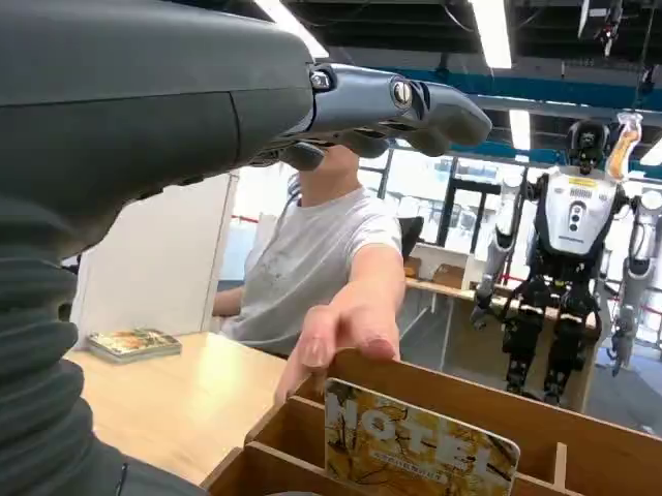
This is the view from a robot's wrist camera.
1. The point at [248, 457] vs the point at [592, 238], which is nearer the lens?
the point at [248, 457]
2. Depth reading at the point at [277, 461] in cm? No need to be exact. Write numbers in words.
thirteen centimetres
3. Camera-to-point at [102, 292] range in cm? No need to be exact. Write numbers in words.
fifty-two centimetres
4. dist the point at [592, 238] to the point at [587, 228] in cm? No need to be exact. Write numbers in words.
four centimetres
5. how far away is the point at [587, 228] from the camera in this shot
Measure in cm. No need to be exact. Write numbers in words.
one hundred seventy centimetres
